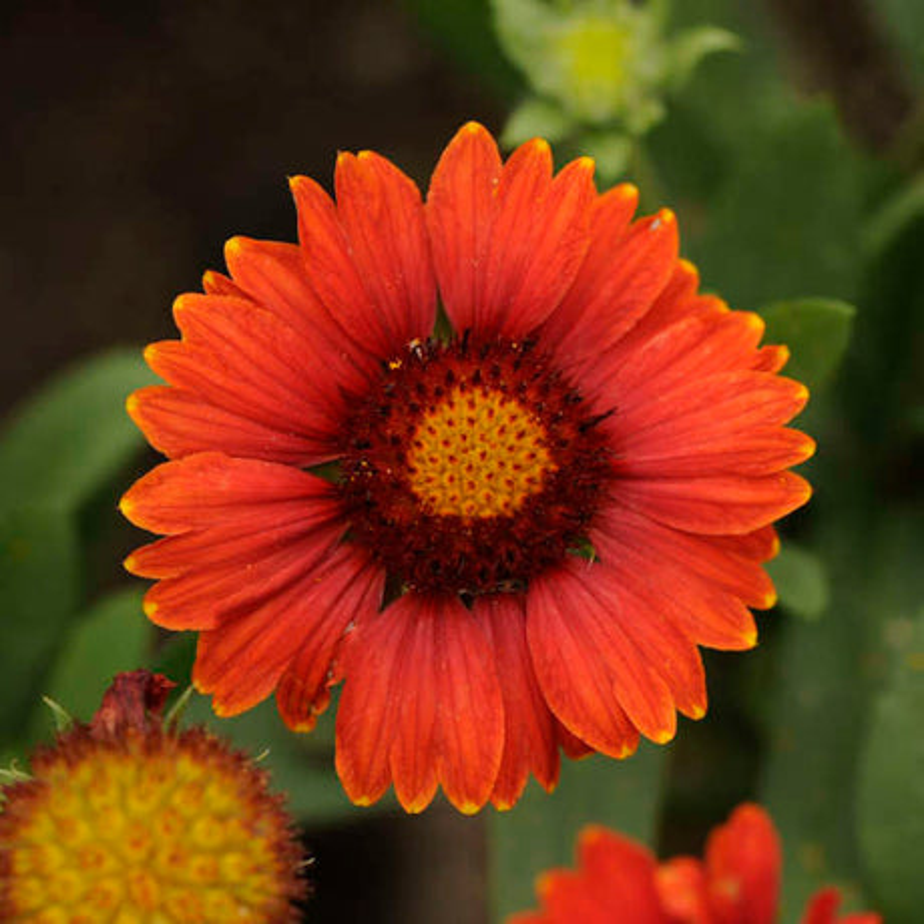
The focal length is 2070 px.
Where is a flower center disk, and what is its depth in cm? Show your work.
Position in the image: (473, 467)
Edges: (350, 521), (597, 418)
Apparent size = √((597 - 350)² + (521 - 418)²) = 268 px
Physical size ≈ 3.0 cm
Distance from the camera = focal length × physical size / apparent size = 2070 × 3.0 / 268 = 23.2 cm
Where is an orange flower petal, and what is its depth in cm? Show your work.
Position in the image: (420, 708)
Edges: (420, 599), (420, 810)
Apparent size = 810 - 599 = 211 px
Physical size ≈ 2.2 cm
Distance from the camera = focal length × physical size / apparent size = 2070 × 2.2 / 211 = 21.6 cm
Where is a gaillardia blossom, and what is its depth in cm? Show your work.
Position in the image: (467, 475)
Edges: (135, 523), (804, 402)
Apparent size = √((804 - 135)² + (523 - 402)²) = 680 px
Physical size ≈ 7.3 cm
Distance from the camera = focal length × physical size / apparent size = 2070 × 7.3 / 680 = 22.2 cm
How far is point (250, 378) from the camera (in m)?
0.218
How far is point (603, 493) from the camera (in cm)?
23.2
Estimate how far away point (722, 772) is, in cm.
32.8
